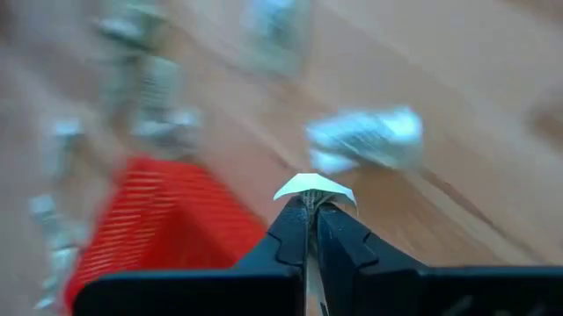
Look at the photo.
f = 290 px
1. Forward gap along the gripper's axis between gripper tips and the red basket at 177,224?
~98 millimetres
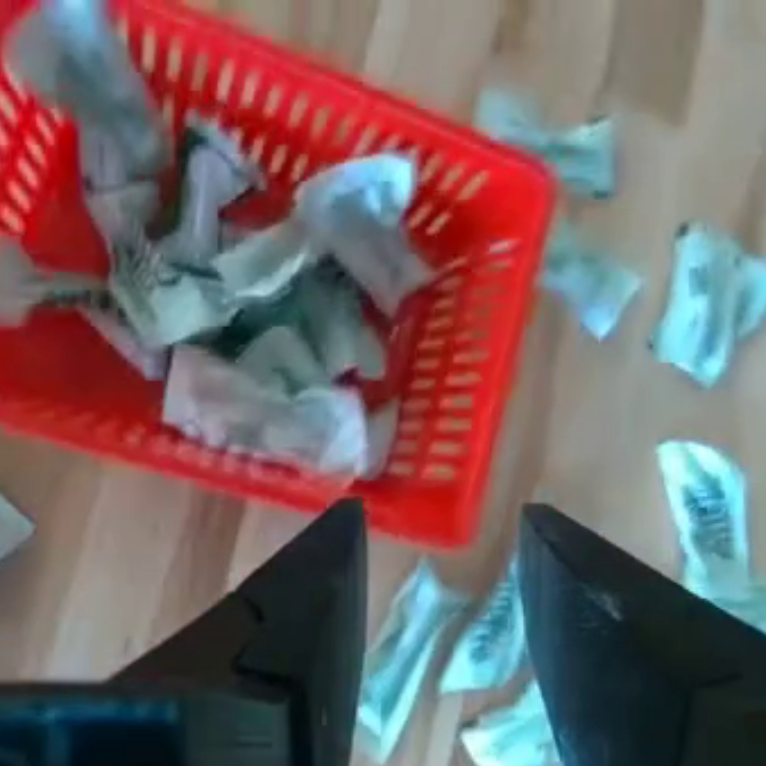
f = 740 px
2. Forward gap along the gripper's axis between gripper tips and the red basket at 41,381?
~108 millimetres
